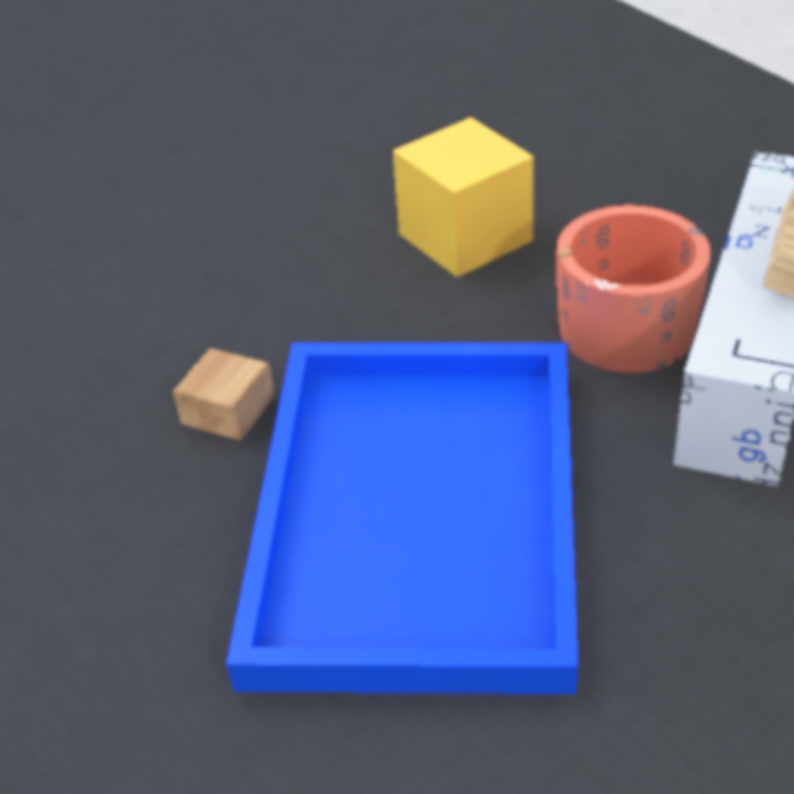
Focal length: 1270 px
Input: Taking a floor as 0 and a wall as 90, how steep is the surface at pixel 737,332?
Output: 0 deg.
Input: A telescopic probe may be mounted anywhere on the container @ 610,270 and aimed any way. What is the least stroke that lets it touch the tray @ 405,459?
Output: 0.8 centimeters.
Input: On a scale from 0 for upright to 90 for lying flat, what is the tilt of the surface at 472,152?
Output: 90 deg.
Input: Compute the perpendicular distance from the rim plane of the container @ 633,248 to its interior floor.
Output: 2.6 centimeters.
